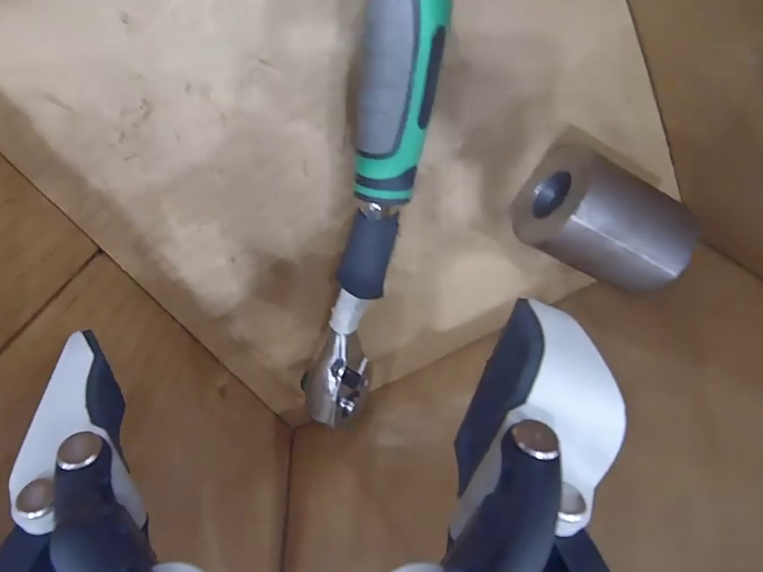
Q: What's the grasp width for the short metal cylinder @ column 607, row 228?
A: around 0.038 metres
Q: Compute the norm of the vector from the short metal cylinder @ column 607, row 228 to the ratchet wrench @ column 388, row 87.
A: around 0.091 metres
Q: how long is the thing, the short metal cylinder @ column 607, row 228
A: around 0.065 metres
